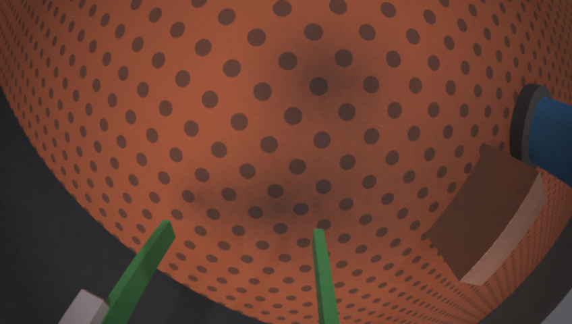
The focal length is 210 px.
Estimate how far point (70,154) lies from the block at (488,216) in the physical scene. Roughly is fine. ~36 centimeters.
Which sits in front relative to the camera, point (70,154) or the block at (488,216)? The block at (488,216).
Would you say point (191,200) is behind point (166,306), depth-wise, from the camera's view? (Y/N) N.
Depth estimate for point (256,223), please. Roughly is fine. ~15 centimeters.
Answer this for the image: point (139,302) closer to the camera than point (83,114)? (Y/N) N.
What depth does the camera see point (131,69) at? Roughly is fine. ~11 centimeters.
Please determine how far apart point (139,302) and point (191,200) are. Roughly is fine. ~36 centimeters.
